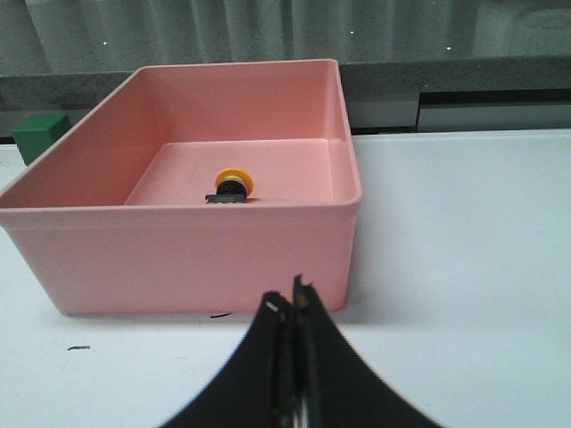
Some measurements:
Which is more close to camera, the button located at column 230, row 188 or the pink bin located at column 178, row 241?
the pink bin
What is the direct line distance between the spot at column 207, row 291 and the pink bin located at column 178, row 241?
2.0 inches
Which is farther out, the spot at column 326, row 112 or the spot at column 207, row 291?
the spot at column 326, row 112
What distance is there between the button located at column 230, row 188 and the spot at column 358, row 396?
14.2 inches
